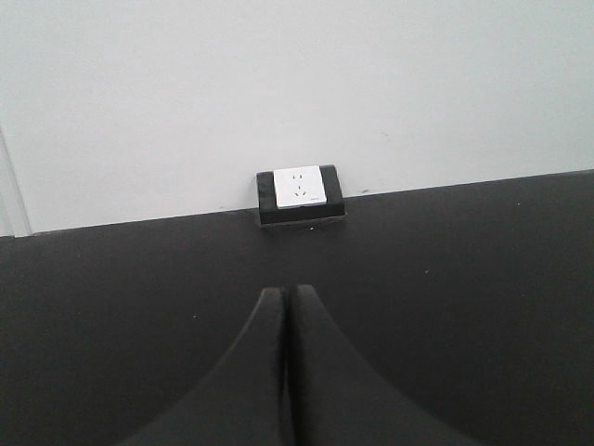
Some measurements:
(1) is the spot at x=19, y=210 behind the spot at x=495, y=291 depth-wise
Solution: Yes.
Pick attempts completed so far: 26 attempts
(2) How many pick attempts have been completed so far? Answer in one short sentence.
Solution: So far, 26 attempts have been completed.
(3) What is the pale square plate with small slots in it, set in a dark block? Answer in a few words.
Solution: A power socket
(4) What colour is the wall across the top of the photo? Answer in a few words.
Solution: White or pale grey
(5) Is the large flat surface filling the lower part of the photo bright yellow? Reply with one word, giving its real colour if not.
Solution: Black
